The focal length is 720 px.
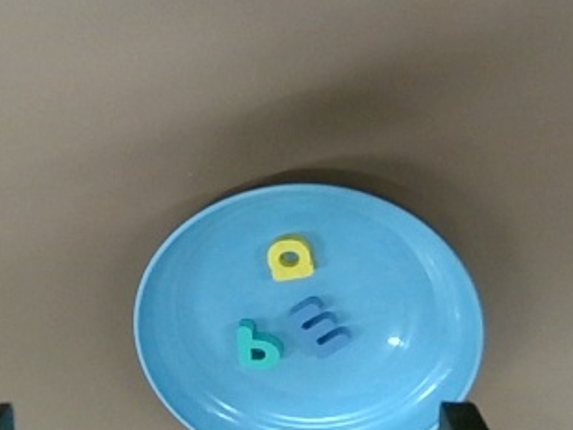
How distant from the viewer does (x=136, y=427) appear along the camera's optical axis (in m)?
0.484

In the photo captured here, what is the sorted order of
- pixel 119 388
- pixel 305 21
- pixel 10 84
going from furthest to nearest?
pixel 119 388 → pixel 10 84 → pixel 305 21

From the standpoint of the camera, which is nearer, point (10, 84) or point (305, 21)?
point (305, 21)

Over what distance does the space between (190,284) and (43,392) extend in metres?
0.136

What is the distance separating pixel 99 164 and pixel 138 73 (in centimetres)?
5.9

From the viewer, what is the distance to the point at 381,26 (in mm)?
354

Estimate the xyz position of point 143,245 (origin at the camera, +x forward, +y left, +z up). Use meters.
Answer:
(0.420, 0.083, -0.017)

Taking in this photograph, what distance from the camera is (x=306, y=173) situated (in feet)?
1.292

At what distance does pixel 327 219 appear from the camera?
0.401m

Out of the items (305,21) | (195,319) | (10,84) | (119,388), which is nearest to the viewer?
(305,21)

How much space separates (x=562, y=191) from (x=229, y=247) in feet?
0.610

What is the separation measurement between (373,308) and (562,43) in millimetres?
180

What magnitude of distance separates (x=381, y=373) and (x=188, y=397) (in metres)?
0.118

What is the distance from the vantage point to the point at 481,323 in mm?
400

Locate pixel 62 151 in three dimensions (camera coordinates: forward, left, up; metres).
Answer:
(0.394, 0.124, 0.036)

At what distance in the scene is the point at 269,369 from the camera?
0.452 metres

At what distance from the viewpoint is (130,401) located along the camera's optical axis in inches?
18.67

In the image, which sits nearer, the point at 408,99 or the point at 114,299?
the point at 408,99

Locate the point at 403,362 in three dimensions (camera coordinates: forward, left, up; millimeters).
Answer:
(439, -69, -87)

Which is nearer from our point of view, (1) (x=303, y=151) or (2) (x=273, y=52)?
(2) (x=273, y=52)

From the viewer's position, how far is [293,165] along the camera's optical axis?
392mm

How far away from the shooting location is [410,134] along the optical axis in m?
0.380

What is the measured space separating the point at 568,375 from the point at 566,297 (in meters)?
0.056
